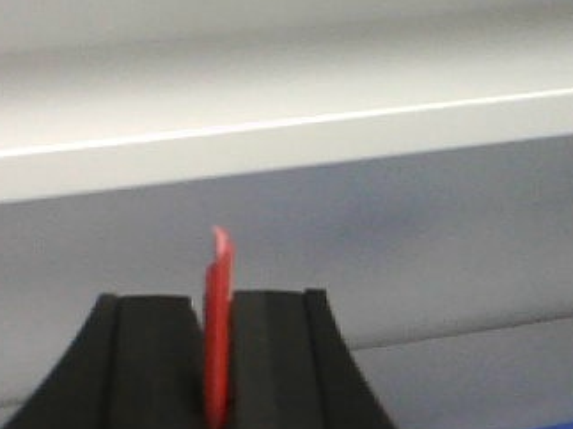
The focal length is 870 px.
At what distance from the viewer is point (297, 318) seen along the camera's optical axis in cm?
11.1

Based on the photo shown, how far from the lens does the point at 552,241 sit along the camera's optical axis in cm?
78.8

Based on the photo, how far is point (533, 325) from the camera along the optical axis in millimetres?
791

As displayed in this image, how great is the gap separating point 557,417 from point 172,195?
31.7 centimetres

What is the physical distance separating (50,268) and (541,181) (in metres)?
0.417

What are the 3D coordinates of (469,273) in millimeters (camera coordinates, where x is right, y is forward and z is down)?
(155, 774, 50)

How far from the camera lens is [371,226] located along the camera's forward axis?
2.420 ft

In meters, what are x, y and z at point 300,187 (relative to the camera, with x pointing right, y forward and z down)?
(0.011, 0.711, -0.022)

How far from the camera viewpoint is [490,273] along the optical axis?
0.780 meters

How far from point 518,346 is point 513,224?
10.1cm

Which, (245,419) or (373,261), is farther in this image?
(373,261)

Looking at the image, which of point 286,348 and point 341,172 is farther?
point 341,172

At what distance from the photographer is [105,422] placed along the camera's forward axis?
0.283ft

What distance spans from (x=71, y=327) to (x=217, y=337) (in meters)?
0.614

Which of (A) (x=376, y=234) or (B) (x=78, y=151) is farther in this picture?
(A) (x=376, y=234)

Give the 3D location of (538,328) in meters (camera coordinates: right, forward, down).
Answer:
(0.213, 0.783, 0.096)

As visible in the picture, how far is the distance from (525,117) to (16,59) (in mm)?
370

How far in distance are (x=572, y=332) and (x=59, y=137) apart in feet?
1.882

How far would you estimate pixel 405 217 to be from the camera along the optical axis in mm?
744

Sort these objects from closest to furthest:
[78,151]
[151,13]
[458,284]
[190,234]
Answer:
[78,151] → [151,13] → [190,234] → [458,284]

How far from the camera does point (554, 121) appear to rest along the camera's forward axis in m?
0.354

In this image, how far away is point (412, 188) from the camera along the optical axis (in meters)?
0.738

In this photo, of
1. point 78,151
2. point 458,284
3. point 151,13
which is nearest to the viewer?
point 78,151
